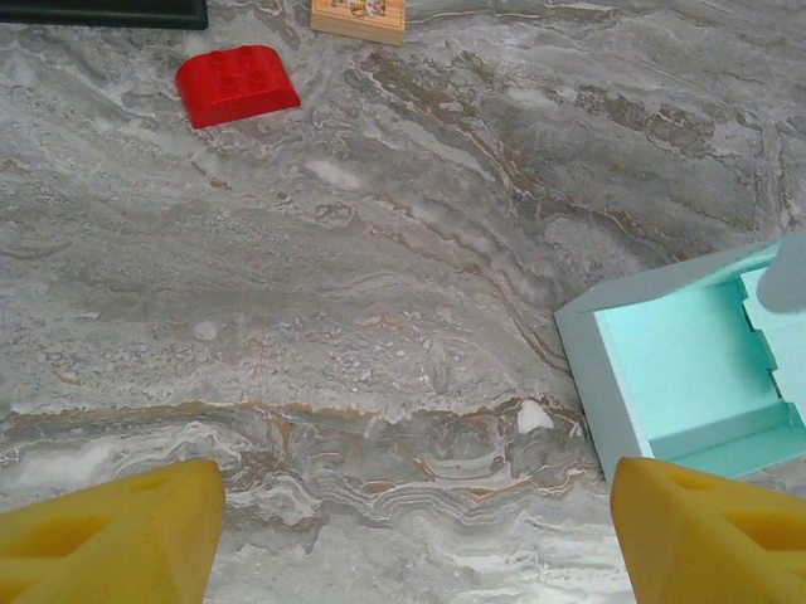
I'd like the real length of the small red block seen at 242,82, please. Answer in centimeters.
5.9 cm
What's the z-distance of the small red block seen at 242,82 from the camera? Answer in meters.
0.272 m
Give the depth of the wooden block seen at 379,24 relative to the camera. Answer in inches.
12.4 in
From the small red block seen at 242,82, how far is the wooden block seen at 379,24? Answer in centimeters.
10.2 cm
